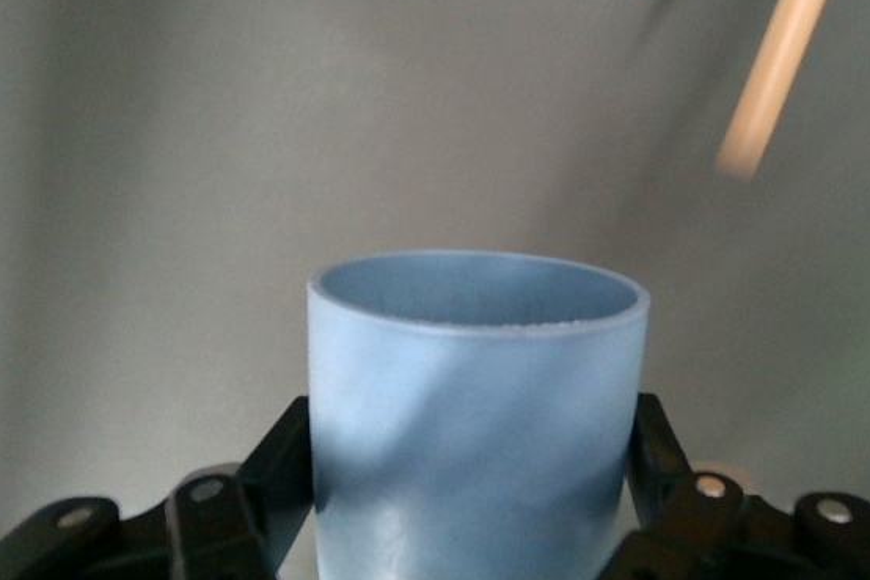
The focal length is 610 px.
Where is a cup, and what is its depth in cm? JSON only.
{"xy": [473, 376], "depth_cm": 10.4}
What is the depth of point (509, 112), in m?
0.507
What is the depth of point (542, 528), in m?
0.114
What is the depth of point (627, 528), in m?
0.379
